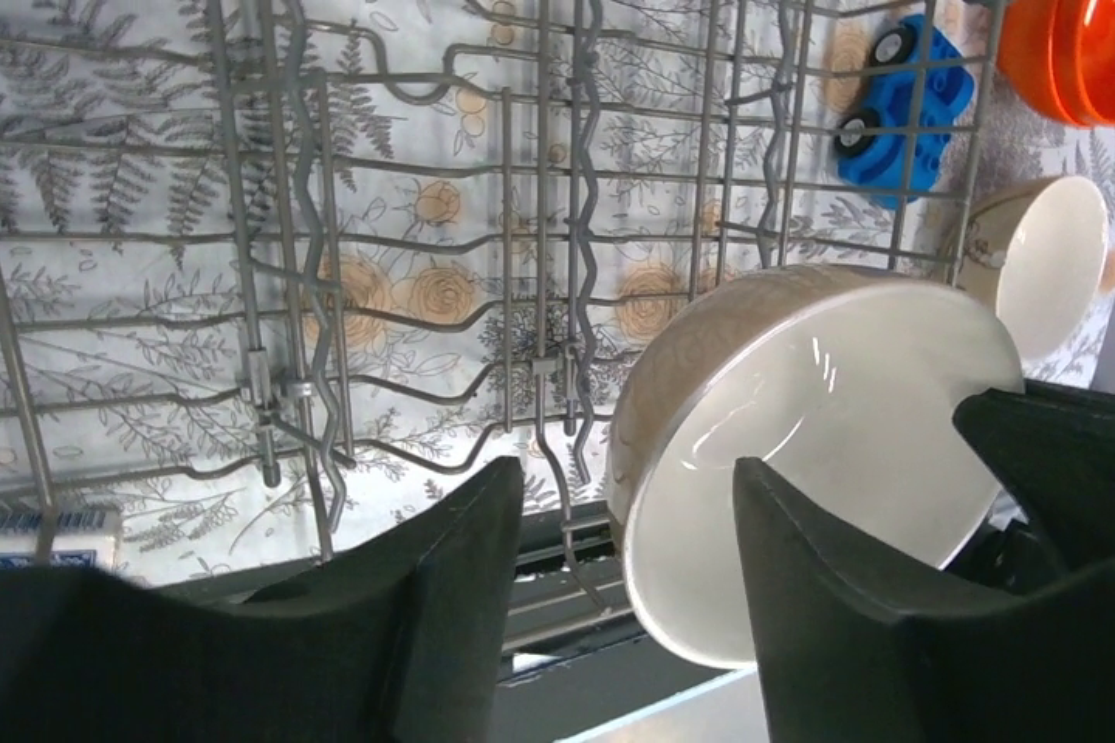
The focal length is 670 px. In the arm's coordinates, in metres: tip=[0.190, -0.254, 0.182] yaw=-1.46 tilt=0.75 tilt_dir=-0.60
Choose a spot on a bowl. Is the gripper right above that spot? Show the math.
Bowl: at (809, 372)
Spot straight below the gripper: (631, 462)
Error right in the image ≈ 0.063 m
Error up in the image ≈ 0.007 m
Image right, in the arm's axes = (cos(yaw), sin(yaw)) = (cos(-1.46), sin(-1.46)) = (0.111, -0.994)
Image up, in the arm's axes = (-sin(yaw), cos(yaw)) = (0.994, 0.111)
Move = error right * image right + error up * image up = 0.063 * (0.111, -0.994) + 0.007 * (0.994, 0.111) = (0.014, -0.062) m
Goal = tip + move = (0.190, -0.254) + (0.014, -0.062) = (0.204, -0.316) m
Length of the move = sqrt(0.014^2 + (-0.062)^2) = 0.064 m
Lined up (within 0.02 m)? 0.064 >= 0.02, so no
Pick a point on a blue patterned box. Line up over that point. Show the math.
Blue patterned box: at (89, 530)
Spot straight below the gripper: (631, 462)
Error right in the image ≈ -0.131 m
Error up in the image ≈ -0.063 m
Image right, in the arm's axes = (cos(yaw), sin(yaw)) = (cos(-1.46), sin(-1.46)) = (0.111, -0.994)
Image up, in the arm's axes = (-sin(yaw), cos(yaw)) = (0.994, 0.111)
Move = error right * image right + error up * image up = -0.131 * (0.111, -0.994) + (-0.063) * (0.994, 0.111) = (-0.077, 0.123) m
Goal = tip + move = (0.190, -0.254) + (-0.077, 0.123) = (0.113, -0.131) m
Length of the move = sqrt((-0.077)^2 + 0.123^2) = 0.145 m
Lined up to begin with (within 0.02 m)? 0.145 >= 0.02, so no
